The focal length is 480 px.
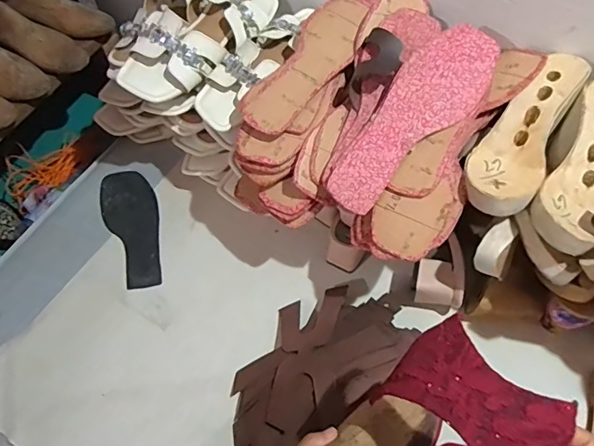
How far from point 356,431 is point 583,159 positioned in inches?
15.33

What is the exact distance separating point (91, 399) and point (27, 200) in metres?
0.481

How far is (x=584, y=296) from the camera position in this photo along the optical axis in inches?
21.12

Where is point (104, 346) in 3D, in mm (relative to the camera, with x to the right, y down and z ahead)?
(-251, 161, 625)

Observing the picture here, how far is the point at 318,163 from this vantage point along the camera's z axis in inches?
21.91

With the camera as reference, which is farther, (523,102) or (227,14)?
(227,14)

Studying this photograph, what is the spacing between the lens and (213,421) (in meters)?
0.580

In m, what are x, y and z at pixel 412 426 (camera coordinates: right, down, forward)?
(0.108, 0.190, 0.448)

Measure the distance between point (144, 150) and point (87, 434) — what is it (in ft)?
1.414

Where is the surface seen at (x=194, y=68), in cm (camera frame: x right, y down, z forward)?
(-13.2, -20.0, 62.3)

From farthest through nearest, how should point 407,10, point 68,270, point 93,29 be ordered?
point 93,29 → point 68,270 → point 407,10

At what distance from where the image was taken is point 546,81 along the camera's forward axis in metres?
0.569

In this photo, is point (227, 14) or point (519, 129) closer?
point (519, 129)

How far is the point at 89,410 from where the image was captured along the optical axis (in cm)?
58.6

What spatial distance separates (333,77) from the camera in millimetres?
584

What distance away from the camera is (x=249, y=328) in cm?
64.1

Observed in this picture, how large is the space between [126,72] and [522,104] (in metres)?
0.485

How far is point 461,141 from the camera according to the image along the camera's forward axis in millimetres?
573

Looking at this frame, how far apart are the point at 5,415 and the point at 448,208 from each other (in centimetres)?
57.1

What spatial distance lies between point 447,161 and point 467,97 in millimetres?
79

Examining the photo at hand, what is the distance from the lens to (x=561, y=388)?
1.954ft

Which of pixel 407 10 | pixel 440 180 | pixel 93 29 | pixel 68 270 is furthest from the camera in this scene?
pixel 93 29

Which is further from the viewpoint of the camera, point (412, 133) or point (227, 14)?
point (227, 14)
